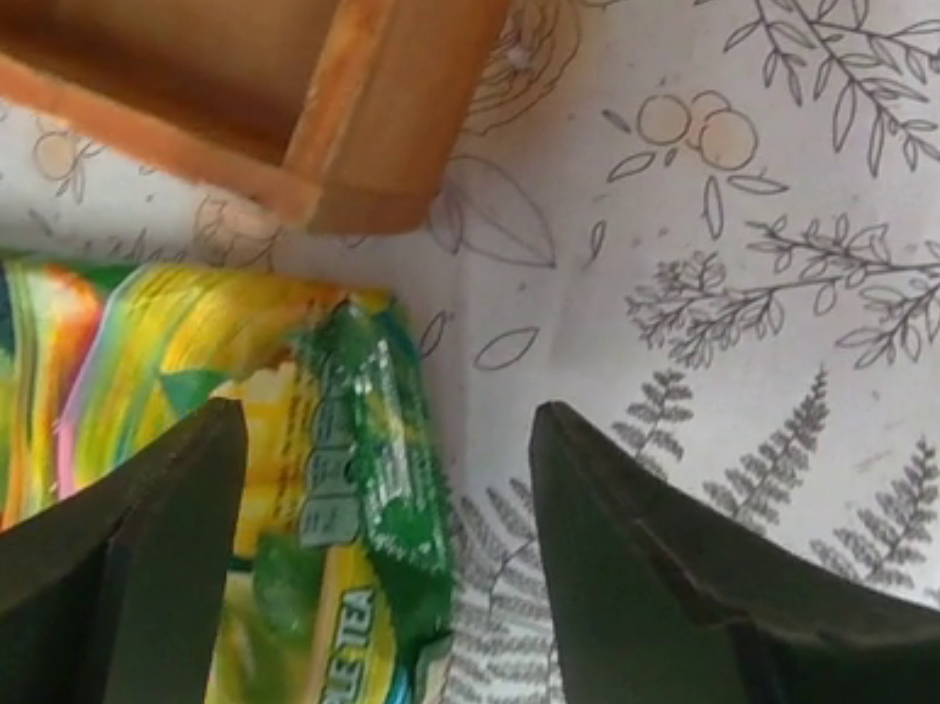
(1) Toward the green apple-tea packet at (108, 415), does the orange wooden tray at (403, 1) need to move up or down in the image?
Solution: down
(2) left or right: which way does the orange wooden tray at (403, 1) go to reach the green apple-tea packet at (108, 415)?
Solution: left
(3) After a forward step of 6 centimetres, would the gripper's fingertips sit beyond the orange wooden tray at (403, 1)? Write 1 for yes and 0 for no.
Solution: 1
